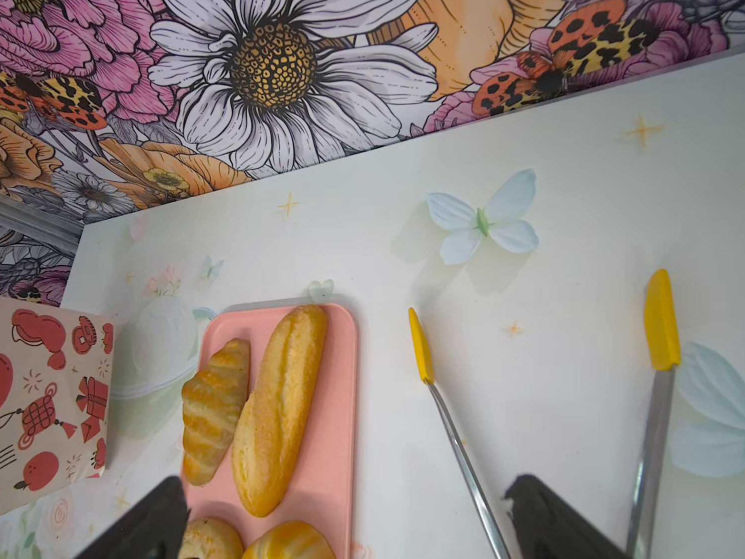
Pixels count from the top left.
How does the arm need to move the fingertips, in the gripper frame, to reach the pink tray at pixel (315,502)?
3.4 centimeters to the left, then 22.6 centimeters down, then 14.7 centimeters forward
